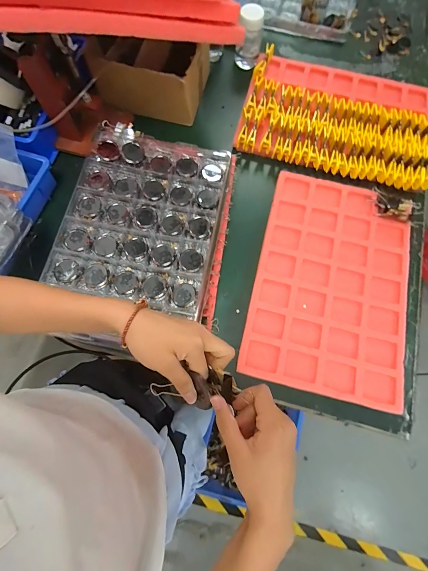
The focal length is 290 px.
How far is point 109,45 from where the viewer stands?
737 millimetres

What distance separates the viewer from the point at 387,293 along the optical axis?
0.642 m

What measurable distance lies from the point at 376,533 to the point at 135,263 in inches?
57.74

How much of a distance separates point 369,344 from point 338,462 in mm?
1107

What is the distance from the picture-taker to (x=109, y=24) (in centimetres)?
49.5

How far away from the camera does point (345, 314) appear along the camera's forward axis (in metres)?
0.632

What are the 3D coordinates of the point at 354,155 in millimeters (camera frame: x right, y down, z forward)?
(348, -323, 716)

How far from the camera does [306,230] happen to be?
693 mm

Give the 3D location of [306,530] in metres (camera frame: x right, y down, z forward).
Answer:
(0.381, 1.007, 1.222)

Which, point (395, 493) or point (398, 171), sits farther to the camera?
point (395, 493)

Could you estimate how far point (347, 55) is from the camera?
35.39 inches

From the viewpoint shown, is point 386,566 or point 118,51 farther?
point 386,566

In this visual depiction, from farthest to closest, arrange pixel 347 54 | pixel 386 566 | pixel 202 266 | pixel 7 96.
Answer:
pixel 386 566, pixel 347 54, pixel 7 96, pixel 202 266

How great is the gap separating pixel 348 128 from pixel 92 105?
627 millimetres

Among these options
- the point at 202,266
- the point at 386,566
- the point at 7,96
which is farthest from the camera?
the point at 386,566

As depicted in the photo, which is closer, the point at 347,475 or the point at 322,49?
the point at 322,49

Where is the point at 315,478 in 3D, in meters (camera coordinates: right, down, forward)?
(0.479, 0.905, 1.391)

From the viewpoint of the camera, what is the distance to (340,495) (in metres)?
1.293

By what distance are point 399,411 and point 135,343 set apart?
1.820 ft

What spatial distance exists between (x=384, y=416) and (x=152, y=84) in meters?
0.877

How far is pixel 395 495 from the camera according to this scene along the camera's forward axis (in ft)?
4.194

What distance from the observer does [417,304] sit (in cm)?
66.4

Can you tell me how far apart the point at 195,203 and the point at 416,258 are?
0.546 meters
